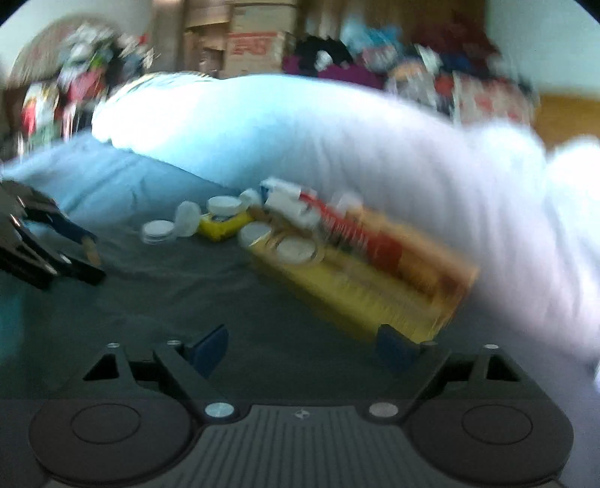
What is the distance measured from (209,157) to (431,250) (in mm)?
356

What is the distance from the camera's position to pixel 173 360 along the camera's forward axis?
76mm

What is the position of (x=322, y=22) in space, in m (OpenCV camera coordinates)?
(0.140, -1.539, 1.327)

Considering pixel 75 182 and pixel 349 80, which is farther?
pixel 349 80

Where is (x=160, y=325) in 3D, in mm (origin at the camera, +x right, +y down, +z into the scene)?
(-104, 49, 185)

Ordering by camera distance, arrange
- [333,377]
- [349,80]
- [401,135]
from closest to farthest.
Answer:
[333,377], [401,135], [349,80]

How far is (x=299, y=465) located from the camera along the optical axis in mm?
40

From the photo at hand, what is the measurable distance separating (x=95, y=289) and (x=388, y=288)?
0.832 feet

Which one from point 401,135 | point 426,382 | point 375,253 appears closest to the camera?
point 426,382

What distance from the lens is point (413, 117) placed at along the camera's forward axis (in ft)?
0.97

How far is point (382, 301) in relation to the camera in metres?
0.19

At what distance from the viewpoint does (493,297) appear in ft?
0.73

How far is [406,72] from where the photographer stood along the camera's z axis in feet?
3.83

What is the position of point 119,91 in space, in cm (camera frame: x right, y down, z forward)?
(-71.6, -66.3, 78.0)

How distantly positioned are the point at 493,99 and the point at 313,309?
46.11 inches

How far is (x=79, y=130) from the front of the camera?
116.3 cm

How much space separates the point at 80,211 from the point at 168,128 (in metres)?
0.24

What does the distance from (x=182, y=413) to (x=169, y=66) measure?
274.7cm

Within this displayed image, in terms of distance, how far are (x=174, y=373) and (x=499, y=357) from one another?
0.10 metres

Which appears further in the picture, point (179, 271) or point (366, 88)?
point (366, 88)

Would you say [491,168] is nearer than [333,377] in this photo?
No

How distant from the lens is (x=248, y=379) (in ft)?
0.51

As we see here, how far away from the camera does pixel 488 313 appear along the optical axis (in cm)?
21.8
